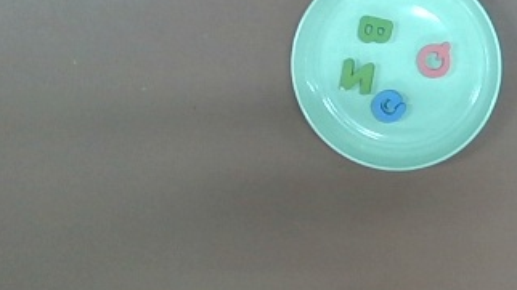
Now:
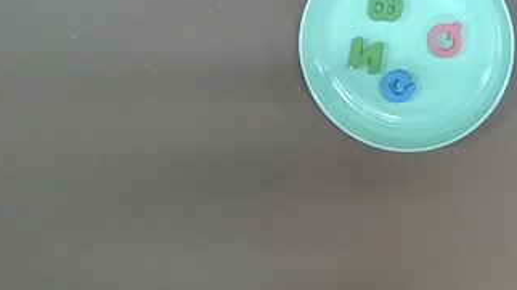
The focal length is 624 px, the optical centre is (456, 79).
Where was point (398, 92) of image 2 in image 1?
[389, 111]
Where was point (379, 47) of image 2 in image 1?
[370, 68]
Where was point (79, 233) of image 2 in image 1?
[79, 255]
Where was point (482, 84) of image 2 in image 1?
[471, 102]
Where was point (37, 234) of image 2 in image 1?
[38, 257]
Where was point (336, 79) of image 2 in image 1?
[328, 100]
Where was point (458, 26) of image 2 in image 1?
[446, 46]
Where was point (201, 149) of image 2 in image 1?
[197, 171]
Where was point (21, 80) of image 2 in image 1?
[24, 106]
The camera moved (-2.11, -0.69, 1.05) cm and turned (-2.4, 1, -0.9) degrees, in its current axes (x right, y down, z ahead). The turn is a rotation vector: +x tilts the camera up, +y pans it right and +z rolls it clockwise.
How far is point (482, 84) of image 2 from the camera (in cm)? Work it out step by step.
Same point in image 1: (471, 102)
Lens distortion: small
Without the rotation = (471, 102) rotated by (2.4, -1, 0.9) degrees = (460, 76)
Parallax in x = 460 - 482 = -22 px
Pixels from centre = 460 - 456 = 4 px
Depth = (focal length * move right - pixels from centre * move ahead) / parallax = (624 * (-2.11) - 4 * 1.05) / (-22) = (-1316.64 - 4.2) / (-22) = -1320.84 / (-22) = 60.0 cm
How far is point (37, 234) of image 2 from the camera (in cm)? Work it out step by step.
Same point in image 1: (38, 257)
Lens distortion: too large to triangulate
Estimated depth: about 63.5 cm
